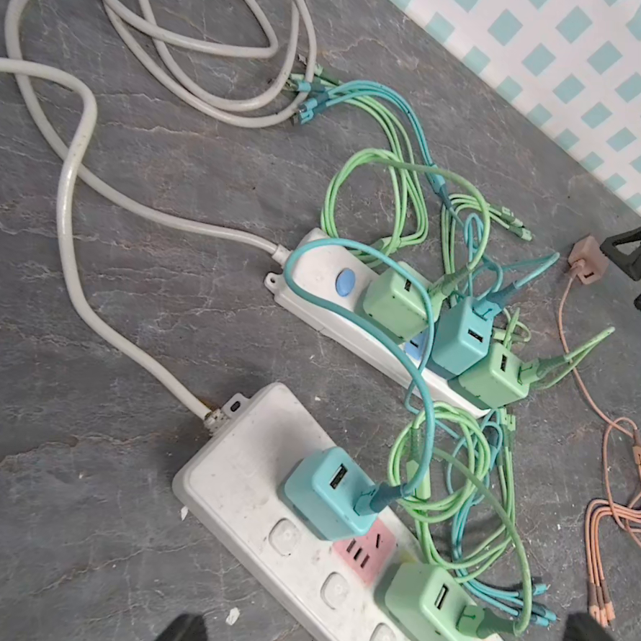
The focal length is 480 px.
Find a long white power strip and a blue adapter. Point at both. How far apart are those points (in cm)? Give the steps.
Long white power strip: at (250, 431), depth ≈ 26.7 cm
Blue adapter: at (327, 493), depth ≈ 23.4 cm
Offset across the image ≈ 5.2 cm
Depth offset = 26.7 - 23.4 = 3.3 cm
Distance = sqrt(offset across the image^2 + depth offset^2) = sqrt(5.2^2 + 3.3^2) = 6.2 cm
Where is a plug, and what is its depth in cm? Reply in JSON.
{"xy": [586, 259], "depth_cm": 56.5}
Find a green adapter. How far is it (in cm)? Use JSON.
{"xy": [424, 605], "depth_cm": 25.2}
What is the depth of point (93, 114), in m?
0.25
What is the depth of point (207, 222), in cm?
32.0
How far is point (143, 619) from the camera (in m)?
0.24
